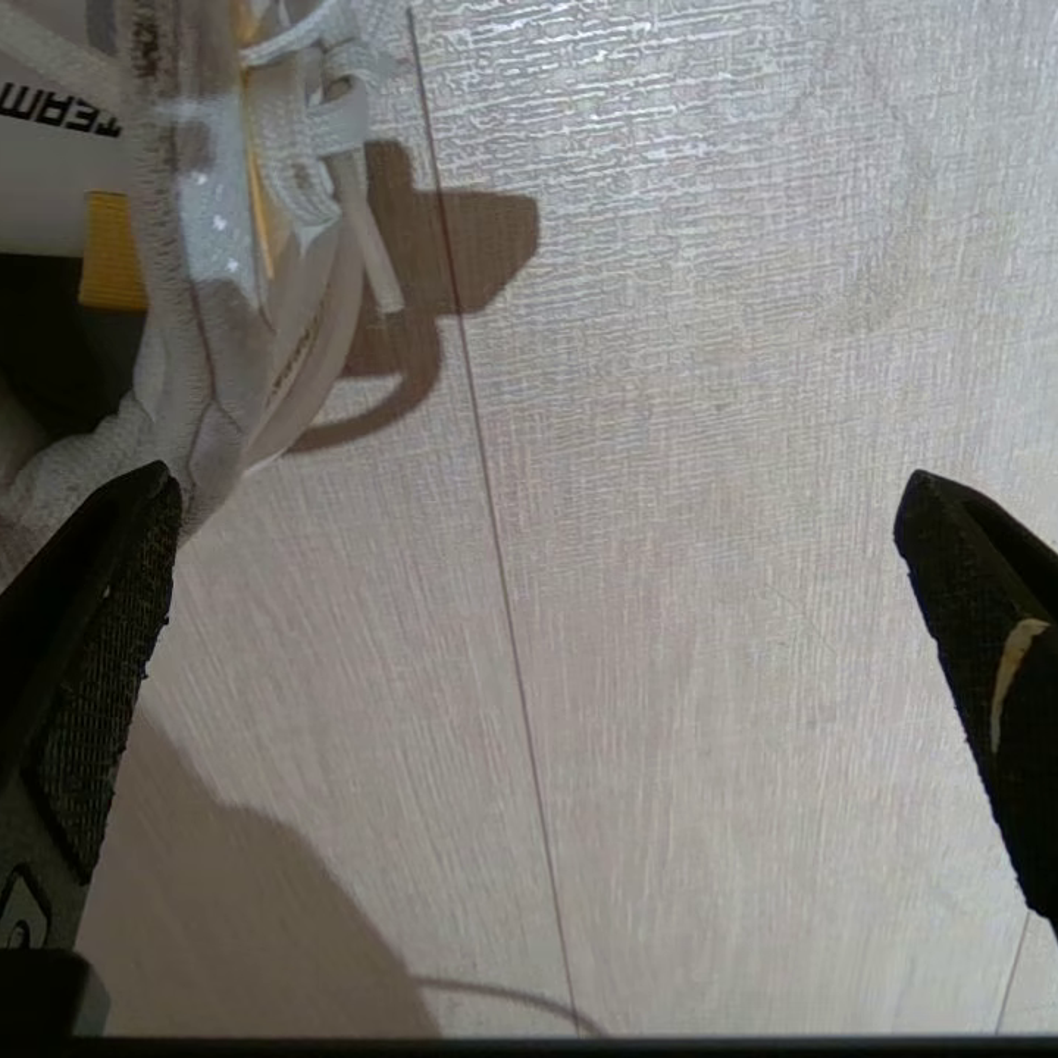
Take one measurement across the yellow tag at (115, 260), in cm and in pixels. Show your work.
Actual span: about 1.8 cm
Edges: (111, 309), (121, 195)
Span in pixels = sqrt((121 - 111)^2 + (309 - 195)^2) = 114 px
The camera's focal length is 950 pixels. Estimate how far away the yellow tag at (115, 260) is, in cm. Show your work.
Depth = focal length * actual span / span in pixels = 950 * 1.8 / 114 = 15.0 cm
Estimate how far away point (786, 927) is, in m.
0.38
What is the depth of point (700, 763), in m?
0.33
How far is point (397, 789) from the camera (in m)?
0.32
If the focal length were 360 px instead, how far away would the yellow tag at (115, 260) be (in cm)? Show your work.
Depth = focal length * actual span / span in pixels = 360 * 1.8 / 114 = 5.7 cm
